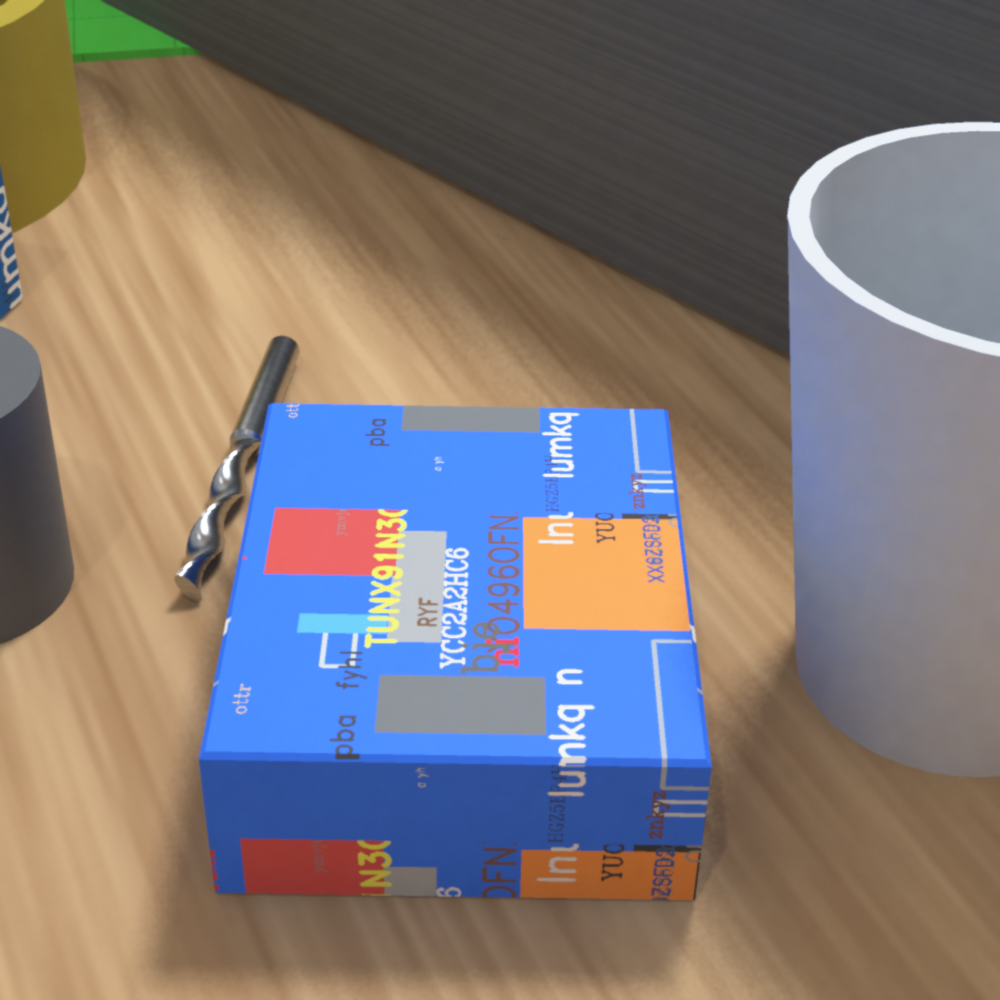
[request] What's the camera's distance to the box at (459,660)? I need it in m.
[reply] Looks like 0.256 metres.
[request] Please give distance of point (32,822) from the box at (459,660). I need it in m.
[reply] Approximately 0.070 metres.
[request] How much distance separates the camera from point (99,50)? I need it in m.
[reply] Roughly 0.492 metres from the viewpoint.
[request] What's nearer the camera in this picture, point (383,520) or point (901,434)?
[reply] That's point (901,434).
